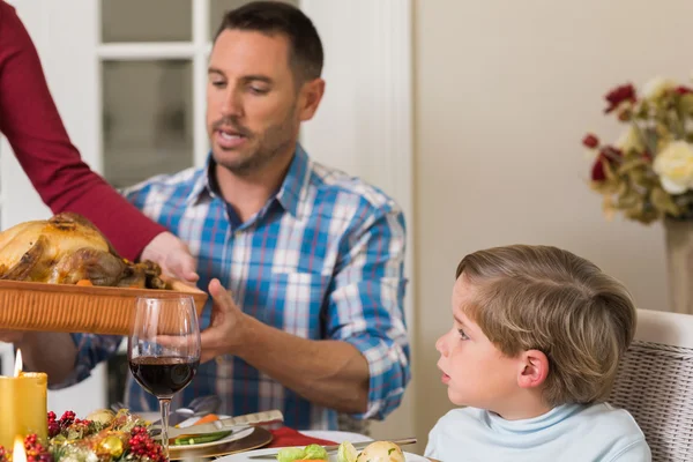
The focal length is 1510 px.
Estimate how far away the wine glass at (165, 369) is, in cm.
134.9
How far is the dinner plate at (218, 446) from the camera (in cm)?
144.2
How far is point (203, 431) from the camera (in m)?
1.453
